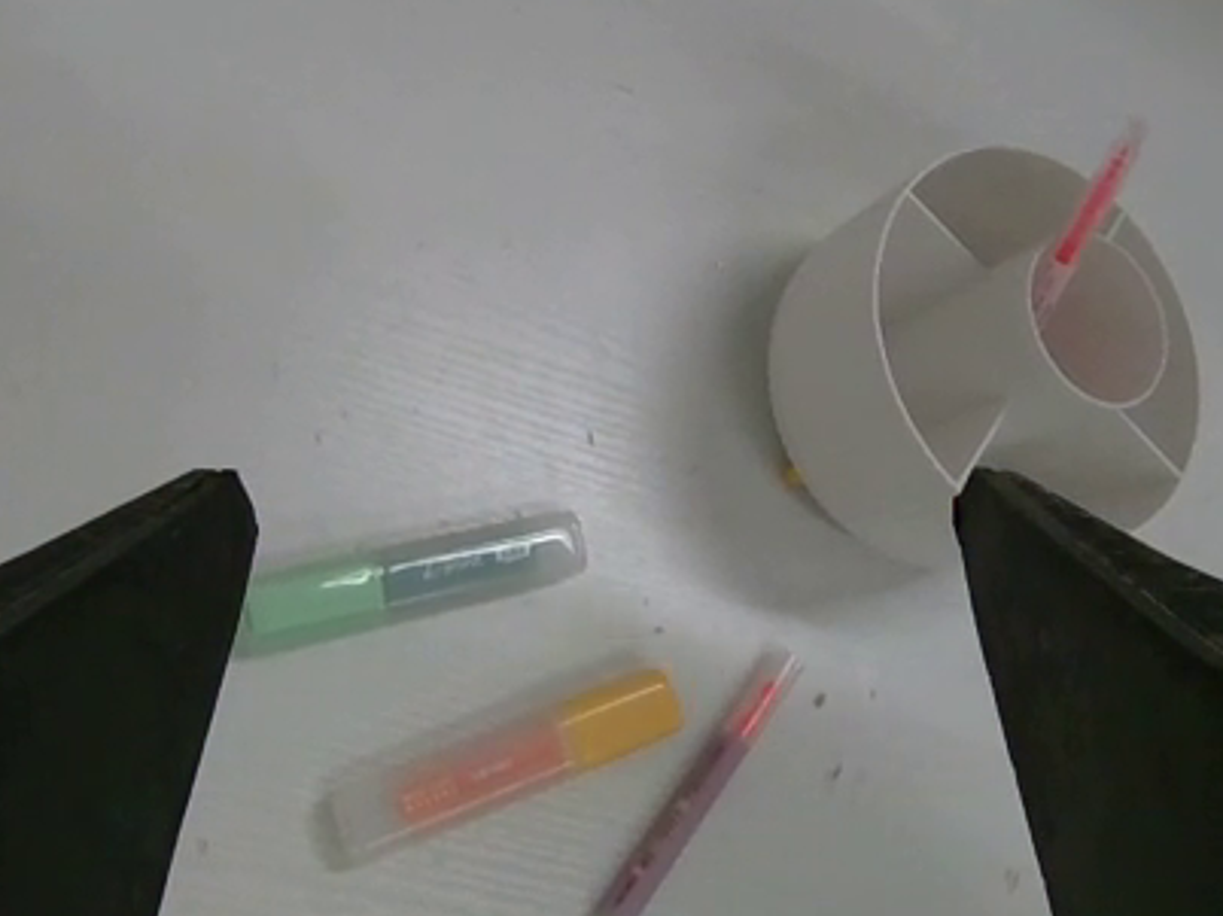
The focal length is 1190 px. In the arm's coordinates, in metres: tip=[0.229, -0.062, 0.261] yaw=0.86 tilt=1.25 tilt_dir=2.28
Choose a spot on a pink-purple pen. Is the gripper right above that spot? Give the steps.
Pink-purple pen: pixel (631, 887)
Going straight down, the gripper lands at: (295, 659)
Error right in the picture ≈ 0.114 m
Error up in the picture ≈ -0.071 m
Picture right, in the arm's axes = (cos(yaw), sin(yaw)) = (cos(0.86), sin(0.86)) = (0.652, 0.758)
Picture up, in the arm's axes = (-sin(yaw), cos(yaw)) = (-0.758, 0.652)
Move = error right · picture right + error up · picture up = 0.114 · (0.652, 0.758) + (-0.071) · (-0.758, 0.652) = (0.128, 0.040) m
Goal = tip + move = (0.229, -0.062) + (0.128, 0.040) = (0.357, -0.022) m
Length of the move = √(0.128² + 0.040²) = 0.134 m
Lined up (within 0.02 m)? 0.134 ≥ 0.02, so no
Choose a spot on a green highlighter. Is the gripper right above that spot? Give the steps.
Green highlighter: pixel (354, 591)
Going straight down, the gripper lands at: (295, 659)
Error right in the picture ≈ 0.014 m
Error up in the picture ≈ 0.020 m
Picture right, in the arm's axes = (cos(yaw), sin(yaw)) = (cos(0.86), sin(0.86)) = (0.652, 0.758)
Picture up, in the arm's axes = (-sin(yaw), cos(yaw)) = (-0.758, 0.652)
Move = error right · picture right + error up · picture up = 0.014 · (0.652, 0.758) + 0.020 · (-0.758, 0.652) = (-0.006, 0.024) m
Goal = tip + move = (0.229, -0.062) + (-0.006, 0.024) = (0.223, -0.038) m
Length of the move = √((-0.006)² + 0.024²) = 0.025 m
Lined up (within 0.02 m)? 0.025 ≥ 0.02, so no
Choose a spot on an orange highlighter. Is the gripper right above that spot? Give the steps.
Orange highlighter: pixel (515, 756)
Going straight down, the gripper lands at: (295, 659)
Error right in the picture ≈ 0.069 m
Error up in the picture ≈ -0.029 m
Picture right, in the arm's axes = (cos(yaw), sin(yaw)) = (cos(0.86), sin(0.86)) = (0.652, 0.758)
Picture up, in the arm's axes = (-sin(yaw), cos(yaw)) = (-0.758, 0.652)
Move = error right · picture right + error up · picture up = 0.069 · (0.652, 0.758) + (-0.029) · (-0.758, 0.652) = (0.067, 0.033) m
Goal = tip + move = (0.229, -0.062) + (0.067, 0.033) = (0.296, -0.029) m
Length of the move = √(0.067² + 0.033²) = 0.075 m
Lined up (within 0.02 m)? 0.075 ≥ 0.02, so no
